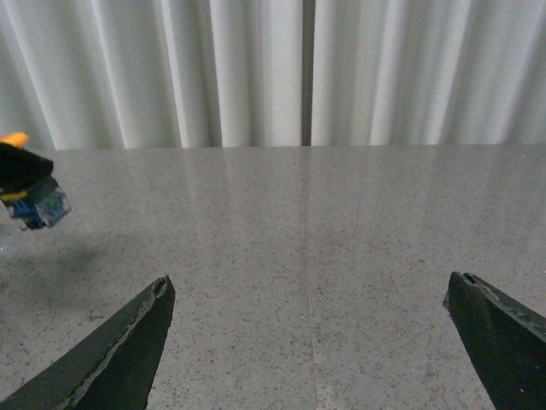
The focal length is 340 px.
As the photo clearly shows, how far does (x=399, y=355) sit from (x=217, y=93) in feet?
1.833

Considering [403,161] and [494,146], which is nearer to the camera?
[403,161]

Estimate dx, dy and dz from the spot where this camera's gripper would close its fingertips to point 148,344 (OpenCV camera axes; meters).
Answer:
(-0.039, 0.011, -0.017)

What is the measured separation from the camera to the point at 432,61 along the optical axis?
0.607m

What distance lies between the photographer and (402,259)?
35.9 centimetres

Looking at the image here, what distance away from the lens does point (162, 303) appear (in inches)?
3.62

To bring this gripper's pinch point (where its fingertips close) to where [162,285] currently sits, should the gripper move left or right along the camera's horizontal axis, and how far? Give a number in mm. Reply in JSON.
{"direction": "left", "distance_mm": 38}

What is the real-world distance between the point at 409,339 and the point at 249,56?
1.752 ft

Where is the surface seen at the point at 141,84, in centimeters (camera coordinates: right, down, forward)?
(-24.9, -23.5, 63.6)

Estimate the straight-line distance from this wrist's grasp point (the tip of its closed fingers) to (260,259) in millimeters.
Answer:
266

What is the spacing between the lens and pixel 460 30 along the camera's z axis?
22.14 inches

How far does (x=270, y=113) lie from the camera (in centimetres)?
65.7

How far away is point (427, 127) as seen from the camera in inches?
26.05

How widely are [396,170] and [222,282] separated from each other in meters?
0.362

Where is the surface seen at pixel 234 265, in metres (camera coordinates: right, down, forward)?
(-0.041, 0.059, 0.356)

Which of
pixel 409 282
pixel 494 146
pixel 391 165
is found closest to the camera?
pixel 409 282

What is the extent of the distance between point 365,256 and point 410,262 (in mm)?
46

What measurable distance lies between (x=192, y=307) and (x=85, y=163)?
42.1 cm

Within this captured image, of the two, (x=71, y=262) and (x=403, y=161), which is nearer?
(x=71, y=262)

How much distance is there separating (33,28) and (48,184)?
0.453 metres

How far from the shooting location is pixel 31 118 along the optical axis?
2.202 ft

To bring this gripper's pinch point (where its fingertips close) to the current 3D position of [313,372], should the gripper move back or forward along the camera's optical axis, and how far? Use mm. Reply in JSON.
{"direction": "forward", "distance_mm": 149}

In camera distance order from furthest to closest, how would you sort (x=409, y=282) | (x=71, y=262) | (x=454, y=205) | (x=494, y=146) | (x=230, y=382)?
(x=494, y=146) > (x=454, y=205) > (x=71, y=262) > (x=409, y=282) > (x=230, y=382)

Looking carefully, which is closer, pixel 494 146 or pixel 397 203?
pixel 397 203

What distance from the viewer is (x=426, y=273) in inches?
13.41

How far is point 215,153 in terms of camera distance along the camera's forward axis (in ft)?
2.053

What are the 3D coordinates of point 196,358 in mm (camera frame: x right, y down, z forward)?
(-59, 115, 261)
